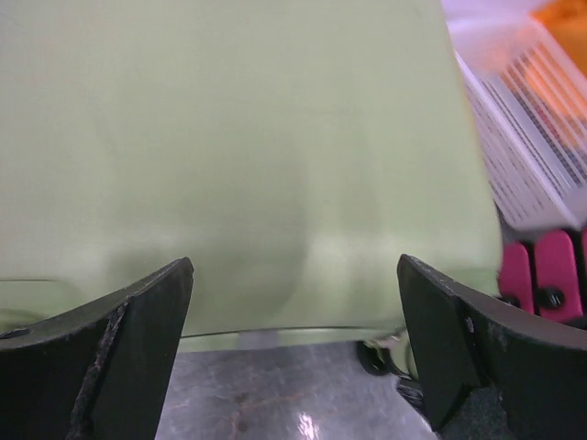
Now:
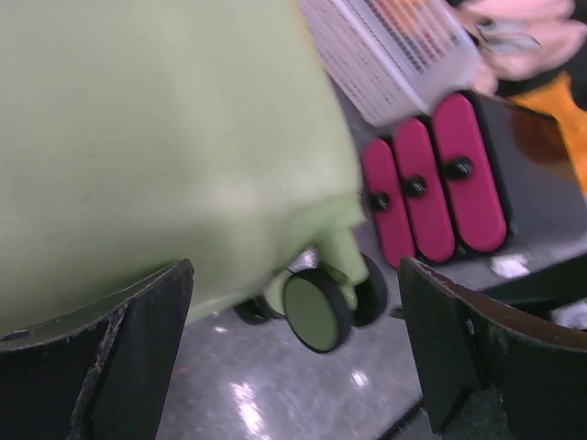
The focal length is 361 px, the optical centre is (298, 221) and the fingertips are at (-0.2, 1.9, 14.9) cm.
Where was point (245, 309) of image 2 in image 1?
[366, 356]
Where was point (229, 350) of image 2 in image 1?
[330, 397]
